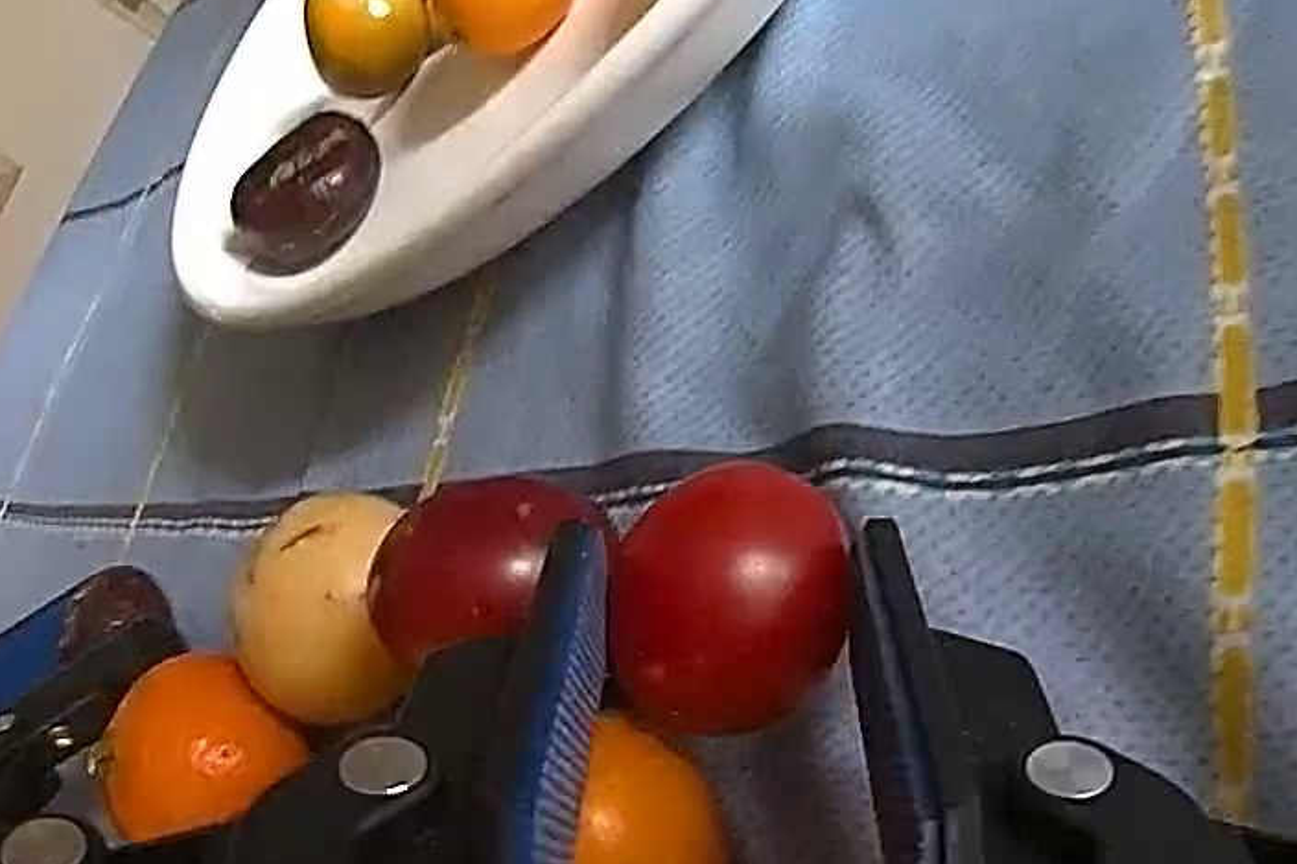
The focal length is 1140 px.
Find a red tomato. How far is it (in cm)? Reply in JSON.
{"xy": [726, 579], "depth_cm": 11.4}
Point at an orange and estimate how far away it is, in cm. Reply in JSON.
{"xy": [654, 853], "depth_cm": 11.4}
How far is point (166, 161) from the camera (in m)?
0.484
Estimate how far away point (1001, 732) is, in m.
0.082
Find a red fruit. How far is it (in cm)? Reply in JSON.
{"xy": [461, 555], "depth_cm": 14.7}
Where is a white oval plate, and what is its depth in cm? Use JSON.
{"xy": [605, 98], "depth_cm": 18.0}
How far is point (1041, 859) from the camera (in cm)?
7.0
